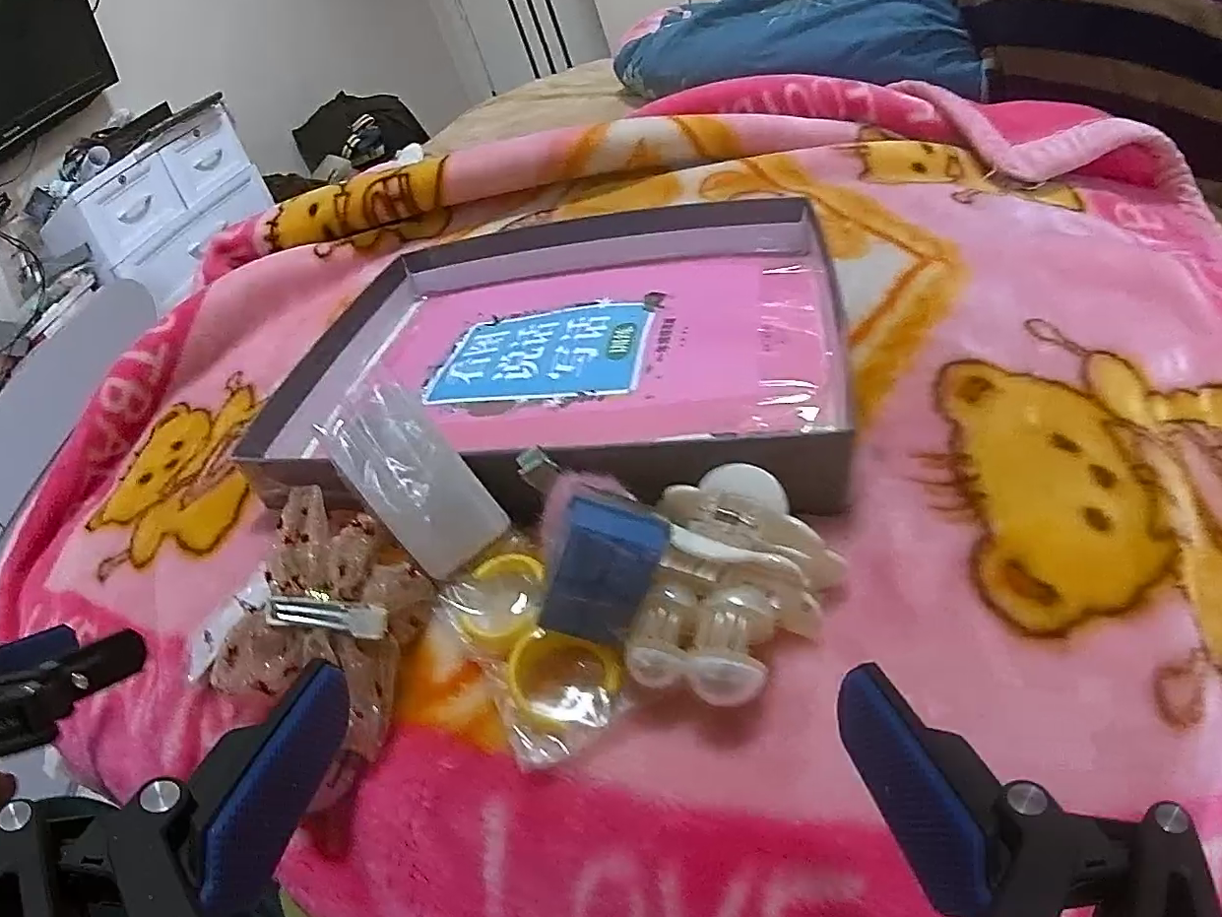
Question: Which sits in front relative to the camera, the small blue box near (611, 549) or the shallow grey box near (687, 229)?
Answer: the small blue box

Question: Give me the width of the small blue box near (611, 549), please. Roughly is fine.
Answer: approx. 3 cm

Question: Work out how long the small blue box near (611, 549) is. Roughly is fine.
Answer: approx. 5 cm

